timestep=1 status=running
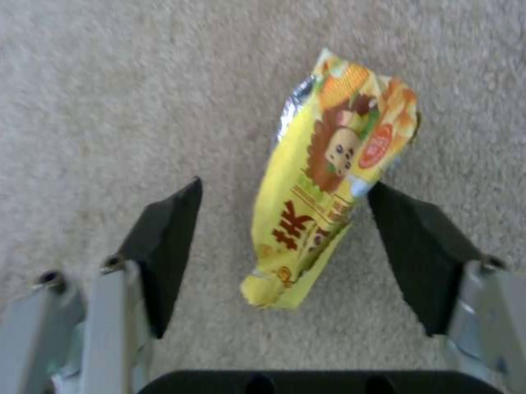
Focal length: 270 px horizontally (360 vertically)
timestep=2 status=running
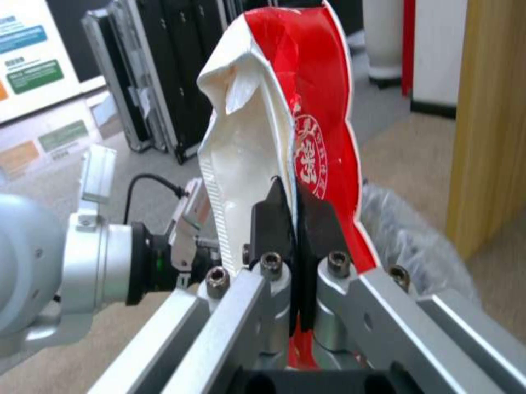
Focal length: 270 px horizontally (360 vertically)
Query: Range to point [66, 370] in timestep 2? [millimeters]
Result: 735
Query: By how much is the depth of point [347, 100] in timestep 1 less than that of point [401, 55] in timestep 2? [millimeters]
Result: 1403
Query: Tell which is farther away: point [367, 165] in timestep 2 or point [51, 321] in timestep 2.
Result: point [367, 165] in timestep 2
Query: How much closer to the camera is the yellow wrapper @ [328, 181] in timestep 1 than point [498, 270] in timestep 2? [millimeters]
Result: 490
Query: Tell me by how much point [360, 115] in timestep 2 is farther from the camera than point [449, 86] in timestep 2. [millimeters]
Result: 356
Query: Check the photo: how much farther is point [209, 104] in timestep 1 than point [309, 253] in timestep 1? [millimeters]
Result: 40
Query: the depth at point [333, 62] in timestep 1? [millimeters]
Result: 127
